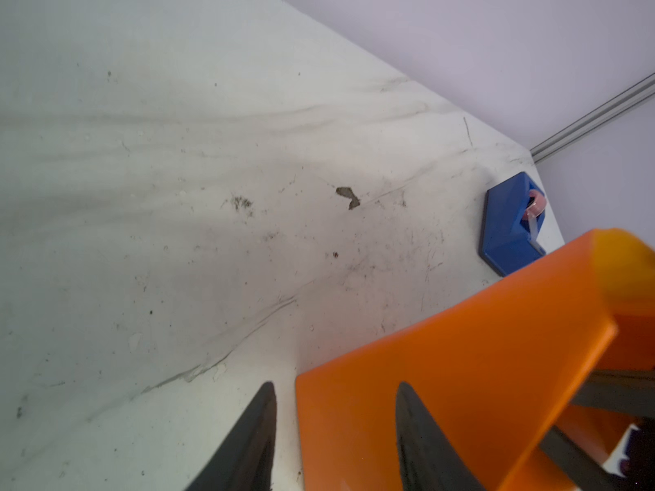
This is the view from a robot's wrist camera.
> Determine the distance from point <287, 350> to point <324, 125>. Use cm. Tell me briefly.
Close to 24.3cm.
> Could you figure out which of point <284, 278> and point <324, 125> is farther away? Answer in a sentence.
It would be point <324, 125>.
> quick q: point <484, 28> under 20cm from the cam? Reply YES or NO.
NO
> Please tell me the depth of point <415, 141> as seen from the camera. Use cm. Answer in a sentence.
Point <415, 141> sits about 42.5cm away.
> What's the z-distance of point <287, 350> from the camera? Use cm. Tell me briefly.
About 22.4cm from the camera.
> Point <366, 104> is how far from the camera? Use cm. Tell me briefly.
39.3cm or so.
